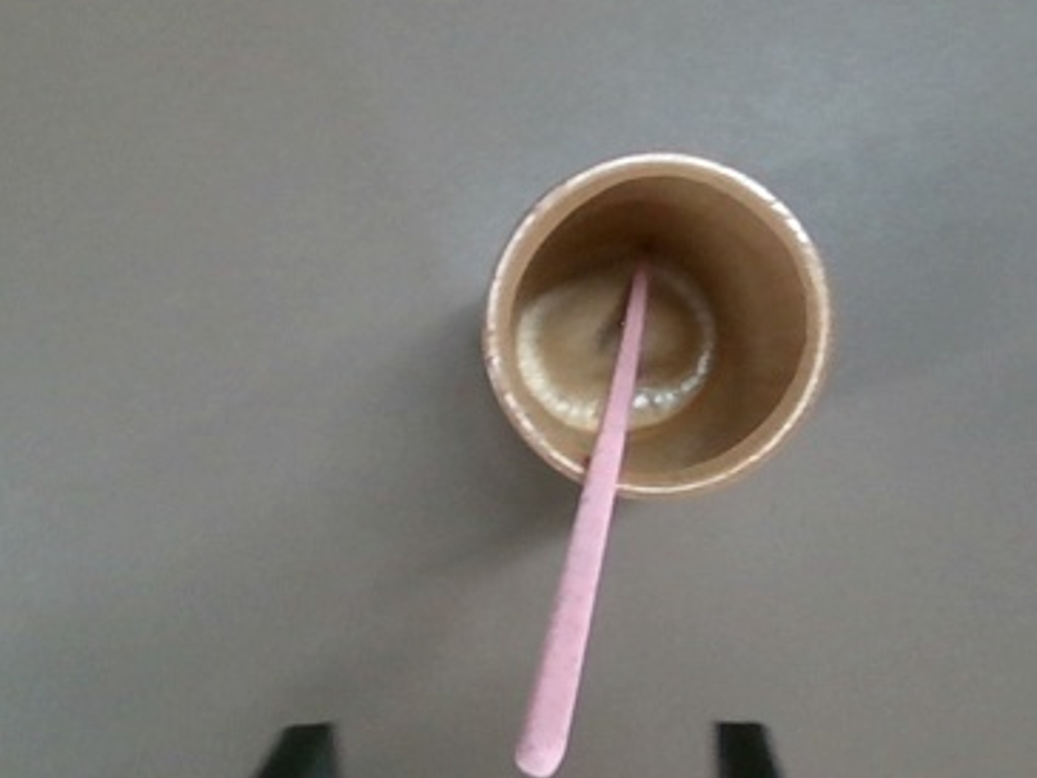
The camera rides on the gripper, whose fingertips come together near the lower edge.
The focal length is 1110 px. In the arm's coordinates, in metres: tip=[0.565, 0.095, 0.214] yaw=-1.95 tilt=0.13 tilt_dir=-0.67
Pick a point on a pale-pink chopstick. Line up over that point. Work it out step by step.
Pale-pink chopstick: at (562, 665)
Going straight down, the gripper lands at: (526, 731)
Gap right in the image ≈ 0.006 m
Gap up in the image ≈ 0.008 m
Image right, in the arm's axes = (cos(yaw), sin(yaw)) = (cos(-1.95), sin(-1.95)) = (-0.370, -0.929)
Image up, in the arm's axes = (-sin(yaw), cos(yaw)) = (0.929, -0.370)
Move = gap right × image right + gap up × image up = 0.006 × (-0.370, -0.929) + 0.008 × (0.929, -0.370) = (0.005, -0.009) m
Target = tip + move = (0.565, 0.095) + (0.005, -0.009) = (0.570, 0.086) m
Length of the move = √(0.005² + (-0.009)²) = 0.010 m
Lined up before moving (within 0.02 m)? 0.010 < 0.02, so yes
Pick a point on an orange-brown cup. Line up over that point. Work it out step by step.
Orange-brown cup: at (739, 309)
Going straight down, the gripper lands at: (526, 731)
Gap right in the image ≈ 0.060 m
Gap up in the image ≈ 0.078 m
Image right, in the arm's axes = (cos(yaw), sin(yaw)) = (cos(-1.95), sin(-1.95)) = (-0.370, -0.929)
Image up, in the arm's axes = (-sin(yaw), cos(yaw)) = (0.929, -0.370)
Move = gap right × image right + gap up × image up = 0.060 × (-0.370, -0.929) + 0.078 × (0.929, -0.370) = (0.050, -0.085) m
Target = tip + move = (0.565, 0.095) + (0.050, -0.085) = (0.615, 0.010) m
Length of the move = √(0.050² + (-0.085)²) = 0.099 m
Lined up before moving (within 0.02 m)? 0.099 ≥ 0.02, so no
